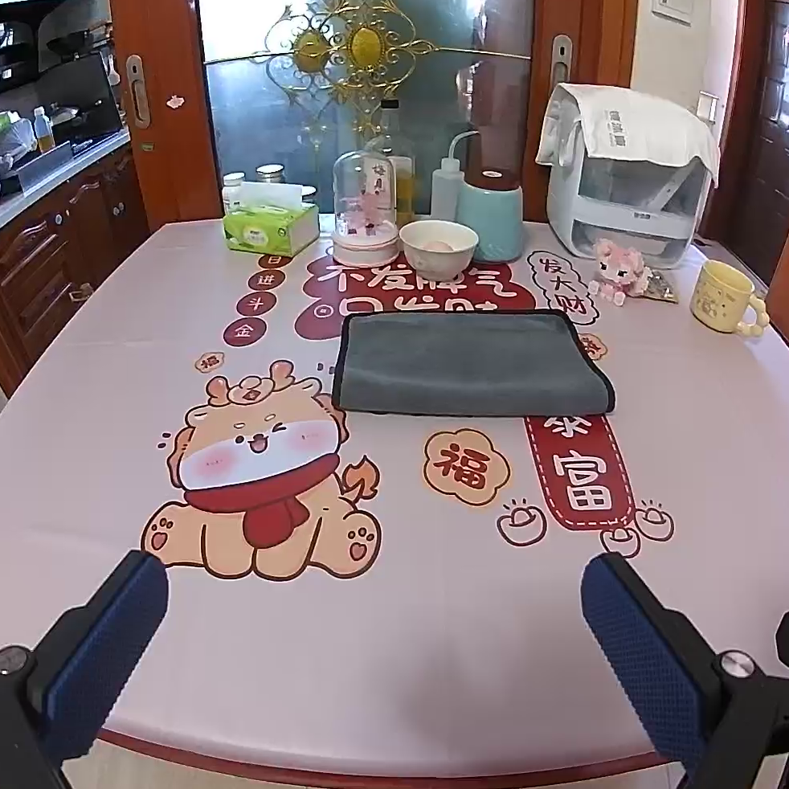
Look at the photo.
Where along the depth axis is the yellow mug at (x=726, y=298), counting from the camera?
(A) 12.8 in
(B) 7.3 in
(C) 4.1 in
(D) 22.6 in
(D)
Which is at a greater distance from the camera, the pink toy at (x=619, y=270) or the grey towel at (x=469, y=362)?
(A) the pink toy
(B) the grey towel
(A)
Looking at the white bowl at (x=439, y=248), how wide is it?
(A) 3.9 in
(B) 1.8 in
(A)
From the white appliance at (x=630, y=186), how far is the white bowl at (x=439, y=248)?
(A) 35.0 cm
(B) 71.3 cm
(A)
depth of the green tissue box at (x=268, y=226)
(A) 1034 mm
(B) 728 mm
(B)
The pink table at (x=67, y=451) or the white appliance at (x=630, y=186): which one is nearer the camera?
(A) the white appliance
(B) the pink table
(B)
